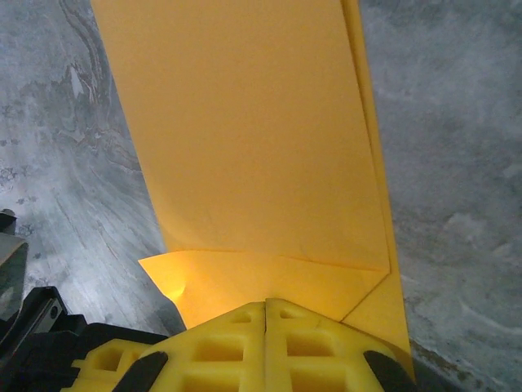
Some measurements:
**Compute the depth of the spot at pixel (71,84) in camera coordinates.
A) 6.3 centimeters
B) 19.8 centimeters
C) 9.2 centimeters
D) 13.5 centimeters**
B

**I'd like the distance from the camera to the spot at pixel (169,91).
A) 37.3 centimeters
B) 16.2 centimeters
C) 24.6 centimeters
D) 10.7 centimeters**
D

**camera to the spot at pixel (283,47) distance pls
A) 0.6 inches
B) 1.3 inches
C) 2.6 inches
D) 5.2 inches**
C

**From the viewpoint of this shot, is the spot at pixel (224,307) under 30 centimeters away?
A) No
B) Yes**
B

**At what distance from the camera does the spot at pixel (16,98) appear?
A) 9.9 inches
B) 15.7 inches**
B

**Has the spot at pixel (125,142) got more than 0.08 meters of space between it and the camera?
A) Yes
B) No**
A

